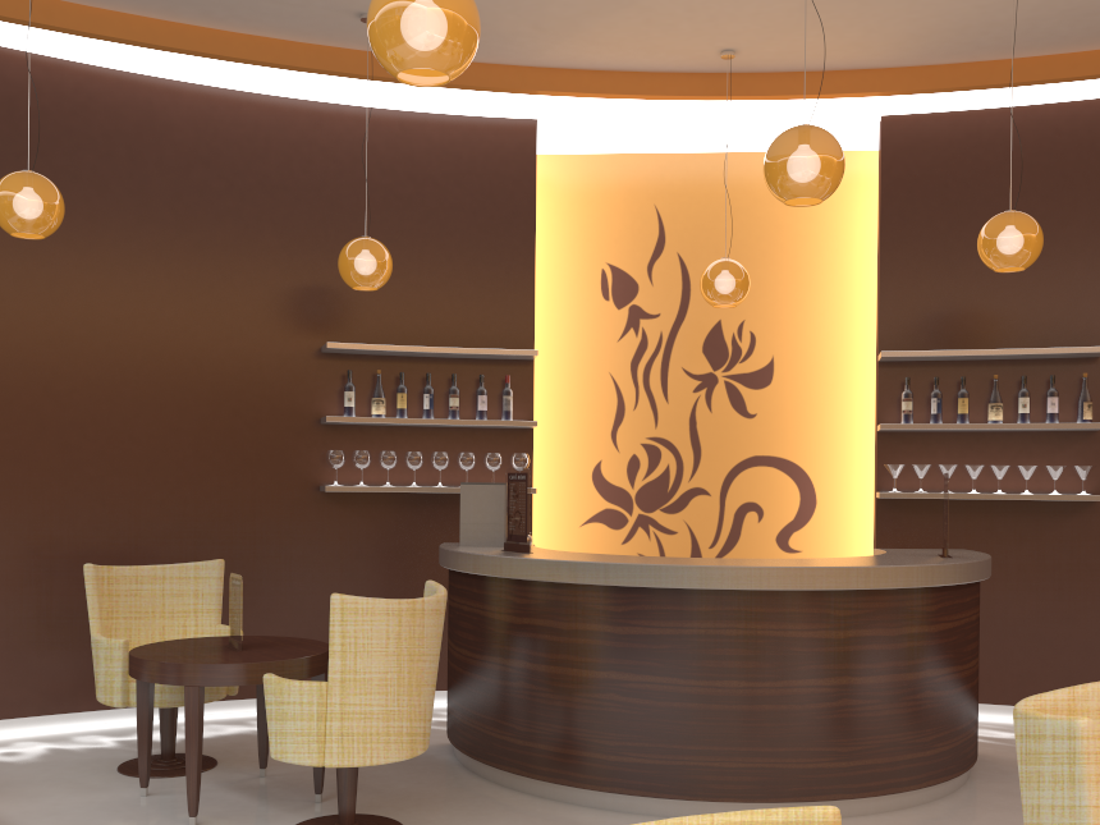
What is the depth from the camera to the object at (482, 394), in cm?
719.9
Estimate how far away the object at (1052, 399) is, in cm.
681.8
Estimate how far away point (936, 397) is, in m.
6.968
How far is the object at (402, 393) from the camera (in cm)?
710.5
